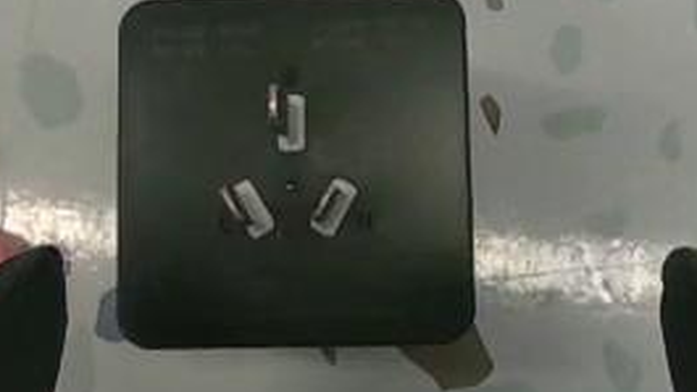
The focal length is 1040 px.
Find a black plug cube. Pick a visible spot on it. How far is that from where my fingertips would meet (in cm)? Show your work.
Where the fingertips would meet: at (360, 274), depth ≈ 14.9 cm
Black plug cube: at (293, 174), depth ≈ 17.3 cm
Ahead = object depth - fingertip depth = 17.3 - 14.9 = 2.4 cm
Right of the fingertips ≈ -1.1 cm
Down from the fingertips ≈ -1.4 cm
Distance = √(ahead² + right² + down²) = √(2.4² + (-1.1)² + (-1.4)²) = 3.0 cm
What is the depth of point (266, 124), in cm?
17.4
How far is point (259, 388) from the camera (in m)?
0.226
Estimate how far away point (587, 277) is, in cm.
22.6
